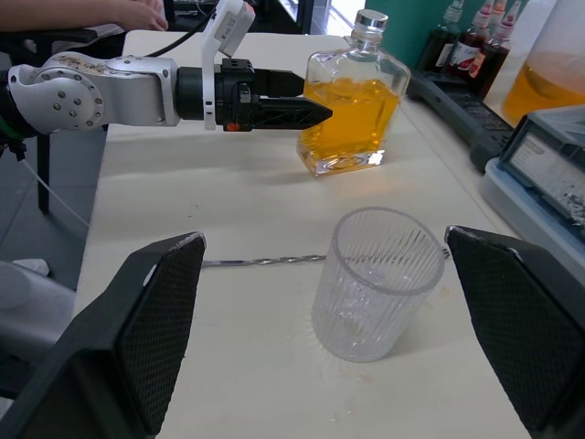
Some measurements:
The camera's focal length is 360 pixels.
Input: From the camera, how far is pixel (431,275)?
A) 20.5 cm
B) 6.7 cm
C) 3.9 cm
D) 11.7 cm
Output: A
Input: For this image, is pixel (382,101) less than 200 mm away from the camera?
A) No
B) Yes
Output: A
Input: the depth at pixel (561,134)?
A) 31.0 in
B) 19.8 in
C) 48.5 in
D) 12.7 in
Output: D
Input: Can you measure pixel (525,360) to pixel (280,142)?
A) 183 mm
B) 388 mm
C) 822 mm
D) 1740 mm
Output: B
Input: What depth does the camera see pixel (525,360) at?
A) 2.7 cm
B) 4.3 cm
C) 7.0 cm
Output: C
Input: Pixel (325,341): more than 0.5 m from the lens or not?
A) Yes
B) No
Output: B
